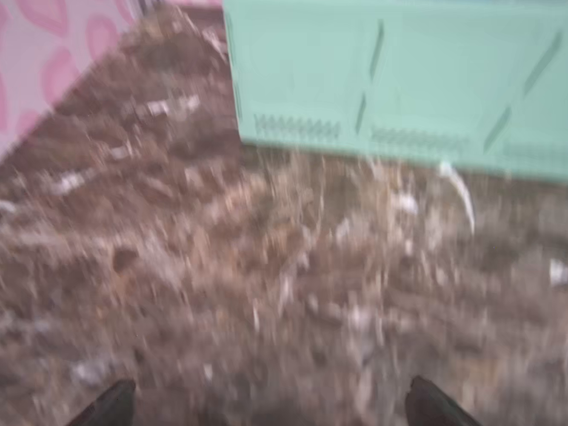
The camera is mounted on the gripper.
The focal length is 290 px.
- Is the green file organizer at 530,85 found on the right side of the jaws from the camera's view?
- yes
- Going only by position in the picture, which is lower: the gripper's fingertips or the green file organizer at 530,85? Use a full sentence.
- In the picture, the gripper's fingertips appear lower than the green file organizer at 530,85.
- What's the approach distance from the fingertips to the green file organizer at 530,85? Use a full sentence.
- The remaining forward travel before the fingers are even with the green file organizer at 530,85 is 10.3 cm.
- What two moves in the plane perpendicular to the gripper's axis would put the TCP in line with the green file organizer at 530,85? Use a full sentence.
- It's 13.6 cm right and 8.5 cm up in the gripper's frame.
